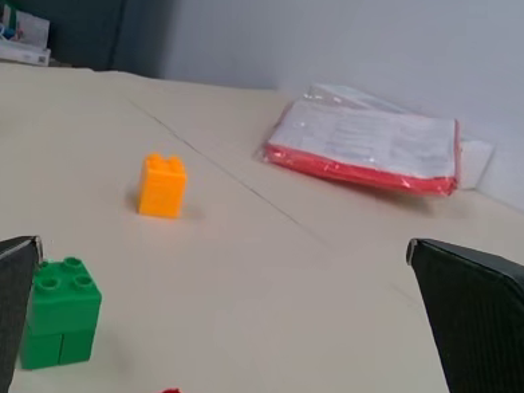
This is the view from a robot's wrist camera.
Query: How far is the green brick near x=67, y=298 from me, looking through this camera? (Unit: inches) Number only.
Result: 8.9
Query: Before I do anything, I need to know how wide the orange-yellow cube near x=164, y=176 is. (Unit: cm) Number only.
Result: 3.2
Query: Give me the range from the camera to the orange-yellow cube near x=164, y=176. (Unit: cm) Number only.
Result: 39.2
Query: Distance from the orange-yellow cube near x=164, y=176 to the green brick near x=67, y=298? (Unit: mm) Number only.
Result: 177
